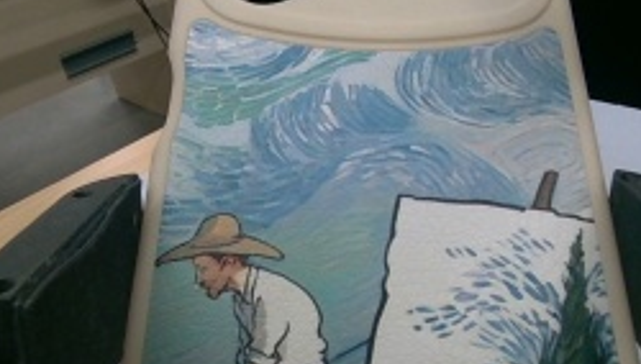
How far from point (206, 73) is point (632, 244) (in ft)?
0.234

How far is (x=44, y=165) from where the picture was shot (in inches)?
70.61

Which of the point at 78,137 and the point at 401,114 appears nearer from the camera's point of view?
the point at 401,114

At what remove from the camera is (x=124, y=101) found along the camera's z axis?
83.85 inches

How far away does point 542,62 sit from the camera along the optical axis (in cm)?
9.5

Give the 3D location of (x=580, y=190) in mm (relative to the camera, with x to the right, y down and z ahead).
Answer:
(40, 1, 85)

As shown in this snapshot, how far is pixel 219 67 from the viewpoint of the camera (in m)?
0.095

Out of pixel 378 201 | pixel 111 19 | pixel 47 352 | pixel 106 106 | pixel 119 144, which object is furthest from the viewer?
pixel 106 106

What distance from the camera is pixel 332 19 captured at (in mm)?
98

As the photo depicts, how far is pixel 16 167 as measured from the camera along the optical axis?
1.800 meters

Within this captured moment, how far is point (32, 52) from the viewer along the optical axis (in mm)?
1366

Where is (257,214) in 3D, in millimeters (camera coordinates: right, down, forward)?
(-9, 5, 83)

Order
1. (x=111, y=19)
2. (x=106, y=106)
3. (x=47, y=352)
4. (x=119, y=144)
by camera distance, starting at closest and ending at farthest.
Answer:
(x=47, y=352) < (x=111, y=19) < (x=119, y=144) < (x=106, y=106)

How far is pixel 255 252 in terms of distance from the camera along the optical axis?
81mm

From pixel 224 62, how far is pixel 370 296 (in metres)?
0.047

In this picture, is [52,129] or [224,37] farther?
[52,129]

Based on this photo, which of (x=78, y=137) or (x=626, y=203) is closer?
(x=626, y=203)

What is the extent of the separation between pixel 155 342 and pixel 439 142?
0.052 metres

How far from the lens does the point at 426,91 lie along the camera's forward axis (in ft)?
0.303

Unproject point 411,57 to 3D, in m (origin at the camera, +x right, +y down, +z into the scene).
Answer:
(0.016, -0.021, 0.095)

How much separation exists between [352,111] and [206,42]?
0.029 metres

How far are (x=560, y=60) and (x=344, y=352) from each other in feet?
0.203
